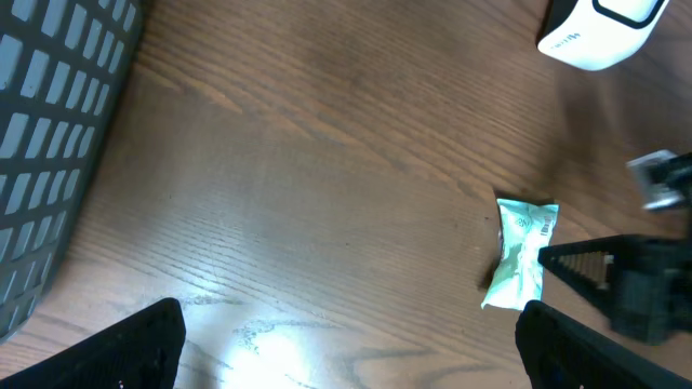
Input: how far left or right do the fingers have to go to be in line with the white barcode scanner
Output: right 25.2 centimetres
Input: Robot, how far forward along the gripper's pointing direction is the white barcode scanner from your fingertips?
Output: about 31.8 centimetres
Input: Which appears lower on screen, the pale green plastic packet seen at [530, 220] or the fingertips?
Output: the fingertips
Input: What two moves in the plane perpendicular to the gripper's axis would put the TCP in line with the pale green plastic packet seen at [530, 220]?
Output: right 21.3 centimetres, down 13.4 centimetres
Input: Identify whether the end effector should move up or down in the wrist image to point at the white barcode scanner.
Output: up
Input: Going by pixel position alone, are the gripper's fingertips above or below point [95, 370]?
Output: above
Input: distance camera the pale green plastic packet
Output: about 40.8 centimetres
